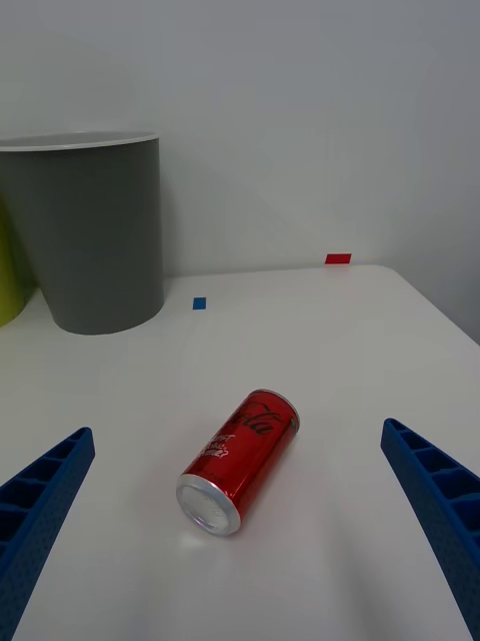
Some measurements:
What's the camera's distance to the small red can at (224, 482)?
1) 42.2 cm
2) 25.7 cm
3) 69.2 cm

2) 25.7 cm

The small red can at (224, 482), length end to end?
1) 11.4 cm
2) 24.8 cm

1) 11.4 cm

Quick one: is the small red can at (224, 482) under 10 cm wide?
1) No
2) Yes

2) Yes

